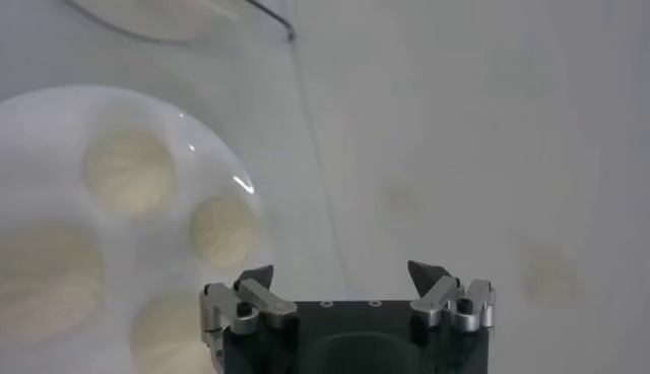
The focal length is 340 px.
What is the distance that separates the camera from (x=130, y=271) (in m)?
0.306

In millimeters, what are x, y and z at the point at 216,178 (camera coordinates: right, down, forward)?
(-134, -18, 405)

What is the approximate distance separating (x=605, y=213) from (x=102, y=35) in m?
0.619

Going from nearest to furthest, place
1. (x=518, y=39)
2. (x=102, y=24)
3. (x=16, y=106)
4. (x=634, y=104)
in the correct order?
(x=16, y=106) < (x=102, y=24) < (x=634, y=104) < (x=518, y=39)

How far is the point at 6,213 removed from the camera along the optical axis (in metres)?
0.244

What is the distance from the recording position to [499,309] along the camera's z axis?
18.79 inches

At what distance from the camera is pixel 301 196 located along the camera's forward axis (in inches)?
22.22

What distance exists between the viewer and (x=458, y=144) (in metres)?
0.508

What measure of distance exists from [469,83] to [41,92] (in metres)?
0.509

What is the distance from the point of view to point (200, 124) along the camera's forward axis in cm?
38.7

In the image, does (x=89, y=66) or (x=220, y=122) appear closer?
(x=89, y=66)

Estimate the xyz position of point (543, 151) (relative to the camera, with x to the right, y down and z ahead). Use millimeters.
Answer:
(293, -56, 450)

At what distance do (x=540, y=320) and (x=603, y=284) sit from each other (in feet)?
0.292

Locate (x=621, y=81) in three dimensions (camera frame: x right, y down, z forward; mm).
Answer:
(363, -137, 409)

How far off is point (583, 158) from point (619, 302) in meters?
0.183

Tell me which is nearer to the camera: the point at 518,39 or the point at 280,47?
the point at 518,39

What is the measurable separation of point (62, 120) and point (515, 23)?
1.823ft

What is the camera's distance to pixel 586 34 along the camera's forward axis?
42.8cm

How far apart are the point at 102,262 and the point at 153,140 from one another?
0.131 meters

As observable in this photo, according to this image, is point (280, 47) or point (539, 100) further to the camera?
point (280, 47)

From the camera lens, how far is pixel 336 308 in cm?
16.2

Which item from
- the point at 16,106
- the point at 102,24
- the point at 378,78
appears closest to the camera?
the point at 16,106

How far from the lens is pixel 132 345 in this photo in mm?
292
